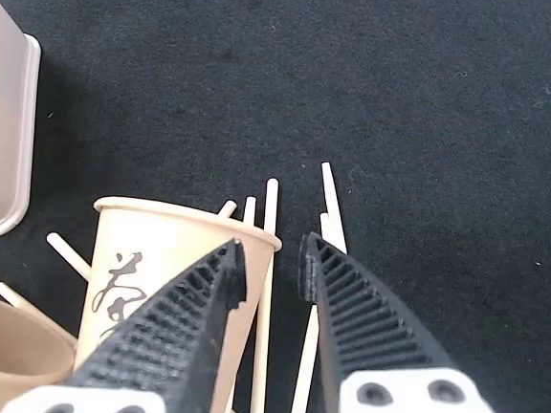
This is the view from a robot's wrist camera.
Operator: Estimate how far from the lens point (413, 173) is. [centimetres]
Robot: 22.4 cm
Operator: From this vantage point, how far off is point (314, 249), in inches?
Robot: 5.1 in
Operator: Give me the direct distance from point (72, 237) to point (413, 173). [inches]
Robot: 7.1 in
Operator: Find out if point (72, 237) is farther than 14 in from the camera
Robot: Nope
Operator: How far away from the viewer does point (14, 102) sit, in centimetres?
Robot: 24.5 cm
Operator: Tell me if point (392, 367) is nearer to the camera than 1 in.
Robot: Nope
